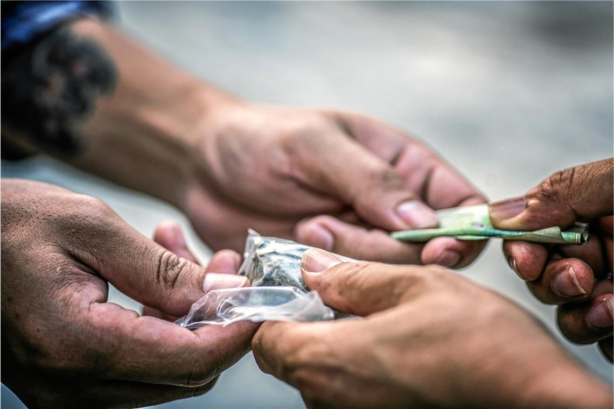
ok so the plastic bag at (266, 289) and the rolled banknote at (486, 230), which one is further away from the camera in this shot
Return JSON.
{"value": "rolled banknote"}
